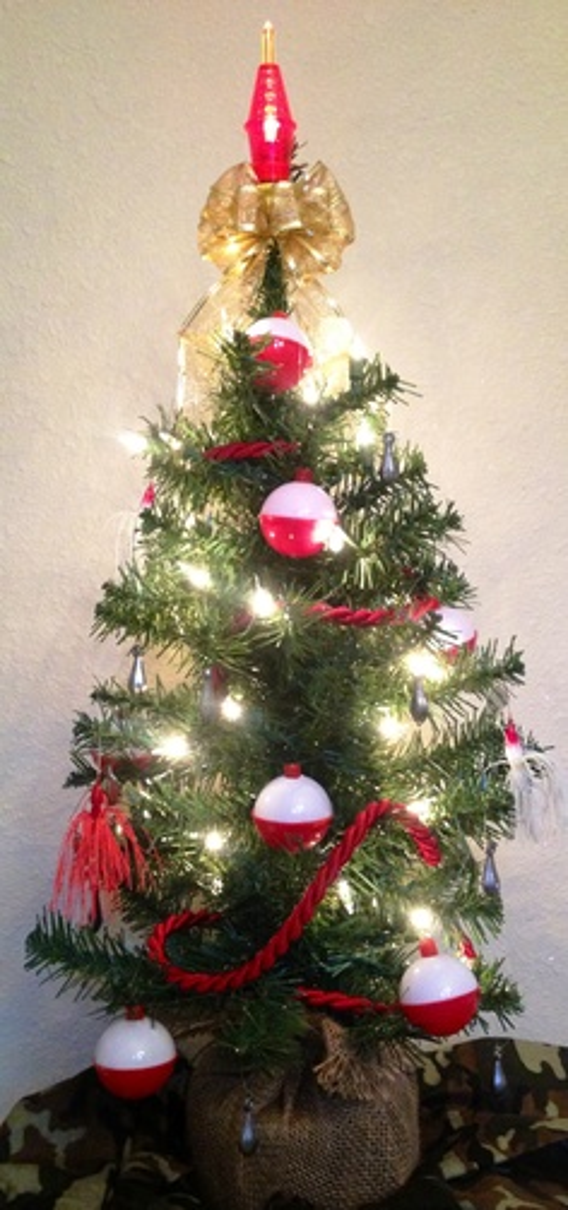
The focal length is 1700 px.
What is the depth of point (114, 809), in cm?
106.9
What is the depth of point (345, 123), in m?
1.381
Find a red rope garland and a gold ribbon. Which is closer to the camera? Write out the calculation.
Red rope garland: at (294, 917), depth ≈ 100.6 cm
Gold ribbon: at (275, 220), depth ≈ 112.2 cm
Compare the depths: 100.6 < 112.2
Closer: red rope garland
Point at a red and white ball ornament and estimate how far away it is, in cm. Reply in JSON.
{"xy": [439, 992], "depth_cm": 100.3}
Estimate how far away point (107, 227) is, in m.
1.324
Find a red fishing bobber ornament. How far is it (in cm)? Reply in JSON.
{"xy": [270, 116], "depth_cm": 114.3}
